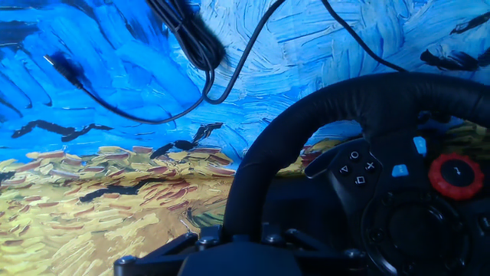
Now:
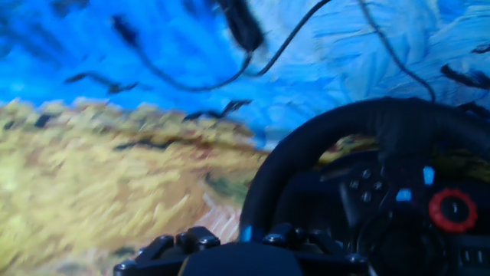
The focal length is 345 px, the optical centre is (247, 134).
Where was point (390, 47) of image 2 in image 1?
[362, 41]
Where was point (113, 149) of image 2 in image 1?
[80, 201]
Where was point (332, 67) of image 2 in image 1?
[304, 73]
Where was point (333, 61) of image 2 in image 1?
[304, 67]
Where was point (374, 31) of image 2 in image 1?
[343, 27]
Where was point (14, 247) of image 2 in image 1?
out of view
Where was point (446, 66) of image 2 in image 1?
[426, 52]
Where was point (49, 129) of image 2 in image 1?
[4, 192]
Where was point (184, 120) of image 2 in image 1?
[151, 158]
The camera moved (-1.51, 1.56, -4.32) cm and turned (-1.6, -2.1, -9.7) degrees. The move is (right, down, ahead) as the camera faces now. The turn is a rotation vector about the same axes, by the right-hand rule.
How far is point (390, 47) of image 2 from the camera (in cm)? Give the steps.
Match in image 1: (362, 41)
Lens distortion: small
Without the rotation = (362, 41) rotated by (1.6, 2.1, 9.7) degrees = (392, 52)
Parallax in y = 52 − 47 = 5 px, too small to triangulate
Depth by eye ≈ 37.0 cm
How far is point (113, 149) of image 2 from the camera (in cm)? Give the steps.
Match in image 1: (80, 201)
Lens distortion: small
Without the rotation = (80, 201) rotated by (1.6, 2.1, 9.7) degrees = (88, 163)
Parallax in x = 88 − 113 = -25 px
Pixels from centre = 88 − 247 = -159 px
Depth = (focal length × move right − pixels from centre × move ahead) ÷ parallax = (345 × (-1.51) − (-159) × (-4.32)) ÷ (-25) = (-520.95 − 686.88) ÷ (-25) = -1207.83 ÷ (-25) = 48.3 cm
